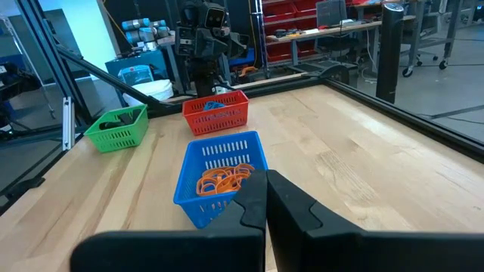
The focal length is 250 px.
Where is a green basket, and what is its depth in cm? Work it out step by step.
Location: (118, 138)
Edges: (86, 135), (147, 123)
Span in the image = sqrt((147 - 86)^2 + (135 - 123)^2) = 62 px
True span ≈ 14.0 cm
Distance = focal length * true span / span in the image = 250 * 14.0 / 62 = 56.5 cm
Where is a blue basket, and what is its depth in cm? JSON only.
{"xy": [229, 150], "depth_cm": 40.9}
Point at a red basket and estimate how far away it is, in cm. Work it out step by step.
Location: (217, 119)
Edges: (186, 119), (247, 105)
Span in the image = sqrt((247 - 186)^2 + (119 - 105)^2) = 63 px
True span ≈ 13.8 cm
Distance = focal length * true span / span in the image = 250 * 13.8 / 63 = 54.8 cm
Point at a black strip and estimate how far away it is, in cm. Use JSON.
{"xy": [456, 112], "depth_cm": 215.3}
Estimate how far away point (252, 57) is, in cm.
402.3
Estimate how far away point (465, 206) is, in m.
0.276
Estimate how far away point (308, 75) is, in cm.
79.9
